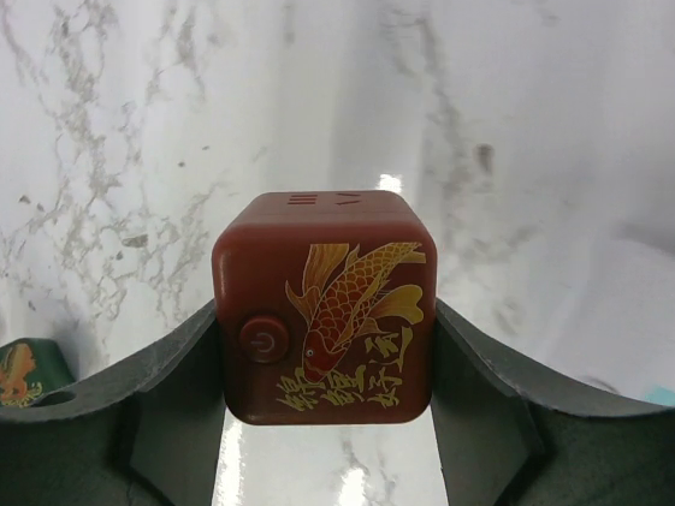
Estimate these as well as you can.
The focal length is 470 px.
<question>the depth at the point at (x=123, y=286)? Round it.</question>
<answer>Depth: 34 cm.</answer>
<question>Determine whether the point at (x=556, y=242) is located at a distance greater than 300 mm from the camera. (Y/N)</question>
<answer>N</answer>
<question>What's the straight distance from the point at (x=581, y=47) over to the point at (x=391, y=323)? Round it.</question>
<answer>~16 cm</answer>
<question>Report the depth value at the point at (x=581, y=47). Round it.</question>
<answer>The point at (x=581, y=47) sits about 19 cm away.</answer>
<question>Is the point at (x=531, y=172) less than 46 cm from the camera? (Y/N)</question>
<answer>Y</answer>
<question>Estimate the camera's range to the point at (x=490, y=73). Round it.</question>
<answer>I'd say 21 cm.</answer>
